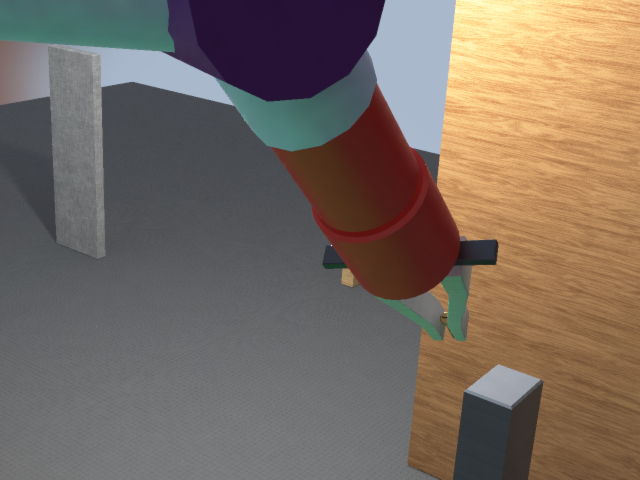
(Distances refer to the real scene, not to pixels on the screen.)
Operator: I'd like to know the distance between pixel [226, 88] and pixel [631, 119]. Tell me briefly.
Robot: About 1.67 metres apart.
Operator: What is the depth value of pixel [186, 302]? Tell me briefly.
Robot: Around 3.32 metres.
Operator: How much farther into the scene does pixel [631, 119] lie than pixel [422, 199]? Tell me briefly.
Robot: By about 1.45 metres.
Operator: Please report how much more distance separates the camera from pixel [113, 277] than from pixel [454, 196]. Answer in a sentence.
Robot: My estimate is 1.30 metres.
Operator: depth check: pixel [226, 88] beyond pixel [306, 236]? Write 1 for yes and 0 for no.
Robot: 0
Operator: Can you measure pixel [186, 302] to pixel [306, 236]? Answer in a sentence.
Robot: I'd say 0.81 metres.
